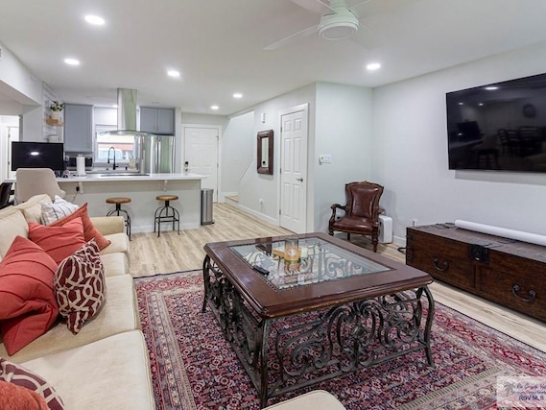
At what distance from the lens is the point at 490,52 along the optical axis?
3.53m

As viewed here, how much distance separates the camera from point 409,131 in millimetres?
4663

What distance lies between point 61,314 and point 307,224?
3968mm

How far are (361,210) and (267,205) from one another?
7.12ft

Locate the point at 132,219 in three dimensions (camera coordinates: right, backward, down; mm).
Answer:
(-2300, -5201, 235)

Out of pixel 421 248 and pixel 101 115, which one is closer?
pixel 421 248

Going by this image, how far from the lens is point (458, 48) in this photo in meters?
3.42

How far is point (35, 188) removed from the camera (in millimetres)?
3724

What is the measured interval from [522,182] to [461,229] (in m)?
0.73

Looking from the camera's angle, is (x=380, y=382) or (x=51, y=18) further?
(x=51, y=18)

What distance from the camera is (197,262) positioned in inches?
149

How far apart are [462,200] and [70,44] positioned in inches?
189

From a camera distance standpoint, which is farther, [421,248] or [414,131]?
[414,131]

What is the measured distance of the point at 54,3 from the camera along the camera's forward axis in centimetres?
249

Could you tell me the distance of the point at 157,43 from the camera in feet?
10.9

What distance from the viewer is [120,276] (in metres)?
2.06

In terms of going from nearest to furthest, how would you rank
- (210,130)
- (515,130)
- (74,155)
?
(515,130) < (74,155) < (210,130)

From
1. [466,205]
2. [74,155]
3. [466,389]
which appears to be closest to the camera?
[466,389]

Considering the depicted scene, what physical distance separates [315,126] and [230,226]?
2383 mm

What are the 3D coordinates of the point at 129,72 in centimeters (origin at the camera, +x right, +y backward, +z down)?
(-200, -441, -184)

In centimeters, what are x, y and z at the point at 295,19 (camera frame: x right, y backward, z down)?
(19, -277, -158)

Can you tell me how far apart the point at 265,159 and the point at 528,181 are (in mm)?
4159

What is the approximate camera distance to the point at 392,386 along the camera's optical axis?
5.78 feet
